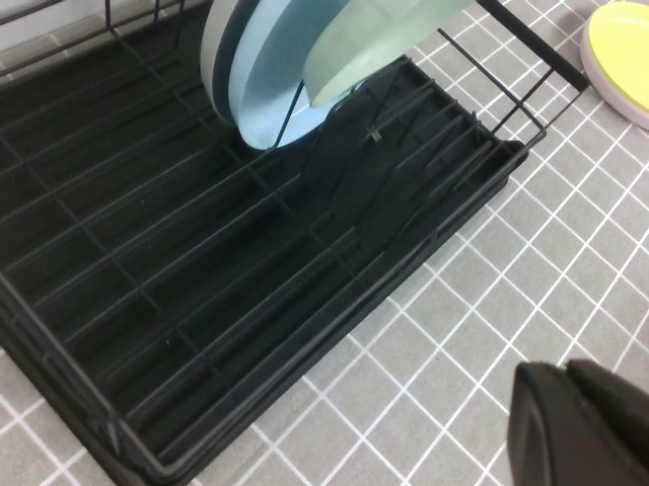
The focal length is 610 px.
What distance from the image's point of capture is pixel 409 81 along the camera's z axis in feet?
1.94

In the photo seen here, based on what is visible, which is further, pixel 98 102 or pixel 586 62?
pixel 586 62

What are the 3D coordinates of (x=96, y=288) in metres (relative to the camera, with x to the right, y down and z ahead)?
(-0.149, 0.025, 0.411)

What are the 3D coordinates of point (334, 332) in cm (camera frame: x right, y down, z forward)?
(1.0, 5.9, 44.0)

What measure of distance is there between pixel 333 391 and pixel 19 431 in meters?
0.20

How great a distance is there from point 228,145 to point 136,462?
256 mm

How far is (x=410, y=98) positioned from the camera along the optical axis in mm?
579

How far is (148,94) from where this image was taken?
0.50 meters

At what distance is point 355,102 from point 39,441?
1.226 feet

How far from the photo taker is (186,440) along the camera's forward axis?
381mm

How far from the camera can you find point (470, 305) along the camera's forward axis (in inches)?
19.95

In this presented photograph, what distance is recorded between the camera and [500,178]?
0.51 metres

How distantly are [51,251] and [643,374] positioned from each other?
1.558ft

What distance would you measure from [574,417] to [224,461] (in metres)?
0.34

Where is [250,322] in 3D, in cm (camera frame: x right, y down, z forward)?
(-4.9, 5.0, 42.8)

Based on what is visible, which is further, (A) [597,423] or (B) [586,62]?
(B) [586,62]

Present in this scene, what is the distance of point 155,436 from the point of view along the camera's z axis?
0.38 meters

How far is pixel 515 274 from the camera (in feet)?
1.75

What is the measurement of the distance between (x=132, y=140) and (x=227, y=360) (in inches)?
7.56

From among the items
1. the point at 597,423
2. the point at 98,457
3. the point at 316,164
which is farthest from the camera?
the point at 316,164

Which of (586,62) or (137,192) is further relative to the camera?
(586,62)

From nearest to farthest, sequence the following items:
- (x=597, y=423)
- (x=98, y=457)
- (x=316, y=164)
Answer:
1. (x=597, y=423)
2. (x=98, y=457)
3. (x=316, y=164)

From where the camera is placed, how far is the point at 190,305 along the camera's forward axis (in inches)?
16.67
